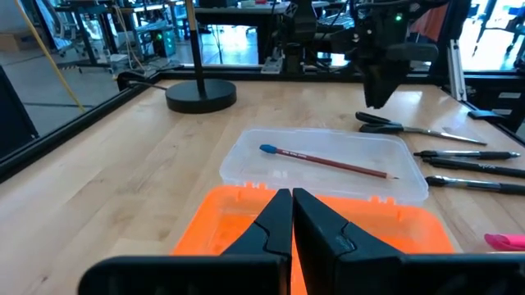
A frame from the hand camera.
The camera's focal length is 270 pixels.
The horizontal offset in the image from the tool tip to the red pencil is 0.8 centimeters to the left.
The red pencil has a depth from the camera of 37.8 centimeters.
